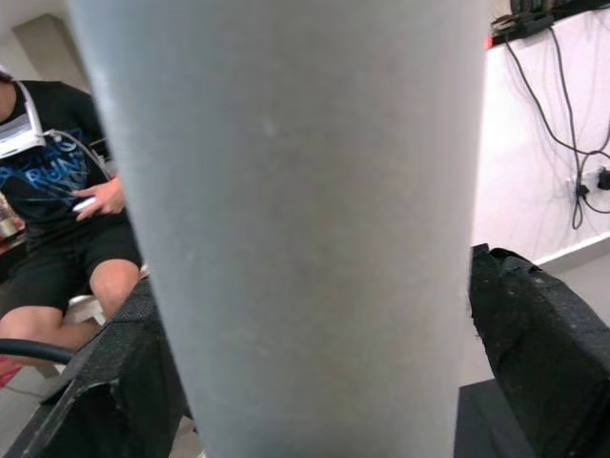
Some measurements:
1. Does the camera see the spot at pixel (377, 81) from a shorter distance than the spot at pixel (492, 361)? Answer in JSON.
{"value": true}
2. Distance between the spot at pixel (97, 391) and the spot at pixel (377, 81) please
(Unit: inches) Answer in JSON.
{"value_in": 2.5}
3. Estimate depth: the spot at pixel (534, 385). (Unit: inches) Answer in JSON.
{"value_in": 2.8}
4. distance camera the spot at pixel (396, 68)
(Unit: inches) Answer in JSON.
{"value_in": 2.1}
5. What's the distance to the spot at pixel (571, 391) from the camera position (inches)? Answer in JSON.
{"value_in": 2.5}
